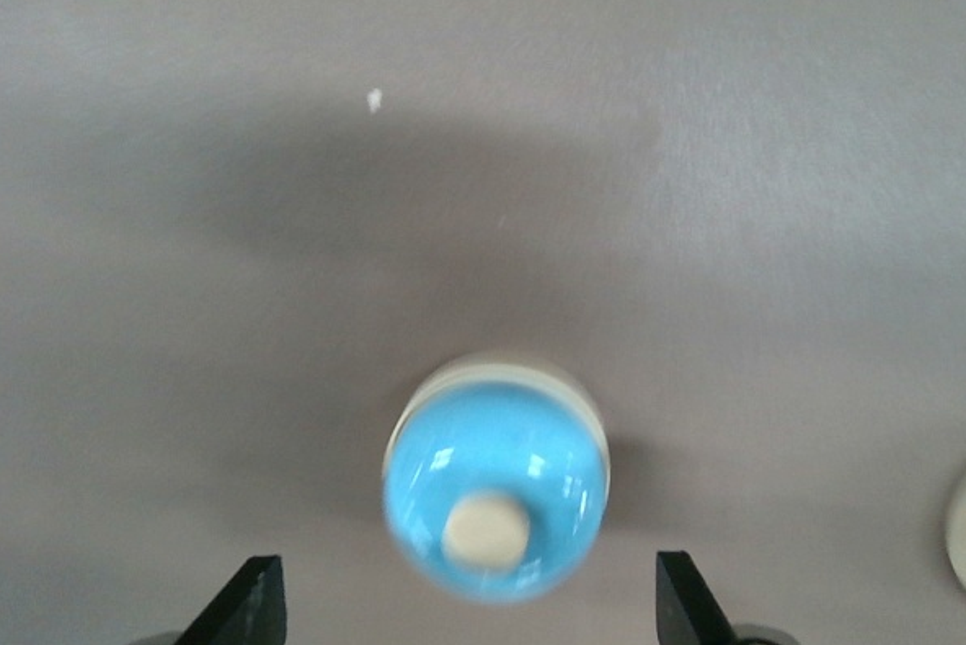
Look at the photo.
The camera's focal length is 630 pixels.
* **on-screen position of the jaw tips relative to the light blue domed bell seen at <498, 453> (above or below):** below
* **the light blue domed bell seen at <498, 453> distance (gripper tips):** 1.4 inches
